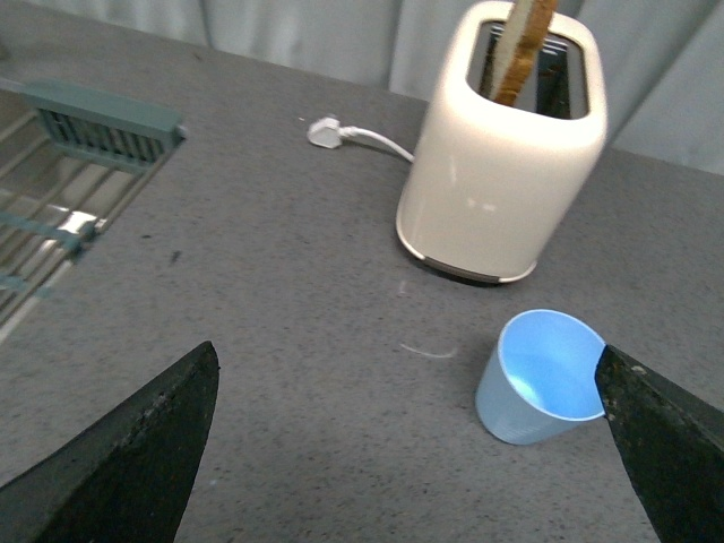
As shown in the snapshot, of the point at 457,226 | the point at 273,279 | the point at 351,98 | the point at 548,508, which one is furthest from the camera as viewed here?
the point at 351,98

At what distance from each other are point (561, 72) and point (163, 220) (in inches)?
15.28

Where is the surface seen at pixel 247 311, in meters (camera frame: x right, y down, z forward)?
(-0.096, 0.028, 0.381)

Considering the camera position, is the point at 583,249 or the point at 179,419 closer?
the point at 179,419

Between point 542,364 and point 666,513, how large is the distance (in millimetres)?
272

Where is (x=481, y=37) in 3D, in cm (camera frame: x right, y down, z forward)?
(10.1, -20.1, 37.6)

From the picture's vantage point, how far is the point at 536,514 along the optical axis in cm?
30.7

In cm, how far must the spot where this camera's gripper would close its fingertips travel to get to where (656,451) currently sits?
5.0

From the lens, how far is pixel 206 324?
370 millimetres

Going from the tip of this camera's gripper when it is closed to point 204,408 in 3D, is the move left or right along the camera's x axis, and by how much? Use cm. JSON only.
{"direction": "left", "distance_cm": 4.2}

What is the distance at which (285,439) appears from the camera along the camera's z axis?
320 mm

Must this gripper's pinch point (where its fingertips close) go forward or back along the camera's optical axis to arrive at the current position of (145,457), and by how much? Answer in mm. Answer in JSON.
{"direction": "back", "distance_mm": 30}

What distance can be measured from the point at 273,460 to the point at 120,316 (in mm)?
176

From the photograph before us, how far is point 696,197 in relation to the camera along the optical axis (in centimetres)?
54.9

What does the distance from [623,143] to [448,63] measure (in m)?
0.37

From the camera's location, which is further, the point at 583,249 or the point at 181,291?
the point at 583,249

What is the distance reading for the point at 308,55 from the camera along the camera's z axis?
630 millimetres

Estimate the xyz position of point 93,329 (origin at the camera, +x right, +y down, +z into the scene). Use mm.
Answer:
(-214, 41, 358)

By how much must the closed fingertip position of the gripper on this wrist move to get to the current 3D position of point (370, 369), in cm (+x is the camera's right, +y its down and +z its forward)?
(-0.3, 5.4, 25.8)

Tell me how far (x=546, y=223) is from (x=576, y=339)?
3.86 inches

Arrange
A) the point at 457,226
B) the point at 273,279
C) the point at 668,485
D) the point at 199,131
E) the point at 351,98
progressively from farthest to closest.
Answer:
the point at 351,98 → the point at 199,131 → the point at 273,279 → the point at 457,226 → the point at 668,485

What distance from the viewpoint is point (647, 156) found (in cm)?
59.3

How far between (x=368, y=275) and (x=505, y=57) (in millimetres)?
208

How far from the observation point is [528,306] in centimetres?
41.6

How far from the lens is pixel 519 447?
33.5 cm

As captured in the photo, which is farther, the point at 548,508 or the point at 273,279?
the point at 273,279

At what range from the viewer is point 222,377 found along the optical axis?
34.3 cm
